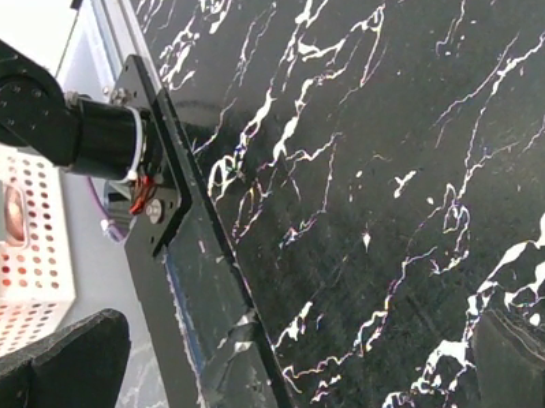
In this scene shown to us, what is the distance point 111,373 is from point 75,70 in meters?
0.653

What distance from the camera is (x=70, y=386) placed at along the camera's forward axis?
116 millimetres

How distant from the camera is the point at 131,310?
51.9 cm

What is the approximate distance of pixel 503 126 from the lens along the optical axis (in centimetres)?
23.3

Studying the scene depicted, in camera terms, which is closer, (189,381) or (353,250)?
(353,250)

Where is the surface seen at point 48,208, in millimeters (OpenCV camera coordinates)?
(-248, 6, 691)

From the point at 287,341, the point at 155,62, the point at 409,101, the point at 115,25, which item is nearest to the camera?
the point at 409,101

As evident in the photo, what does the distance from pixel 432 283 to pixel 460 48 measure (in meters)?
0.103

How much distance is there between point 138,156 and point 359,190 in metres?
0.252

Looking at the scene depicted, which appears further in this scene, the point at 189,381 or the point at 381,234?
the point at 189,381

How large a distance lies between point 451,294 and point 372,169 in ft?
0.259

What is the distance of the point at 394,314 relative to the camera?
0.267m

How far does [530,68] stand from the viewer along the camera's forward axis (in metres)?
0.226

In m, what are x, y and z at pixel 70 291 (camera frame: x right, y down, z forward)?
(-0.212, 0.094, 0.646)

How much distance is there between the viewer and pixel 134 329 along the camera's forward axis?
507 mm

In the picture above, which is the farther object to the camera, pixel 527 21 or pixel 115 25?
pixel 115 25

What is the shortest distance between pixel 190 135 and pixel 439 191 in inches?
9.88

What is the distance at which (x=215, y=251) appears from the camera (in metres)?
0.417

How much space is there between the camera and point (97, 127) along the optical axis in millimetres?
480

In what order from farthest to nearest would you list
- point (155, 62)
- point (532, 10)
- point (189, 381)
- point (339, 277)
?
1. point (155, 62)
2. point (189, 381)
3. point (339, 277)
4. point (532, 10)

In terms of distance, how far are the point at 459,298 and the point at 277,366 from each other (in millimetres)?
134

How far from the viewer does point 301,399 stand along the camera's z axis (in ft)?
1.034

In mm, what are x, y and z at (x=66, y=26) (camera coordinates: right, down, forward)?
(-246, -213, 761)
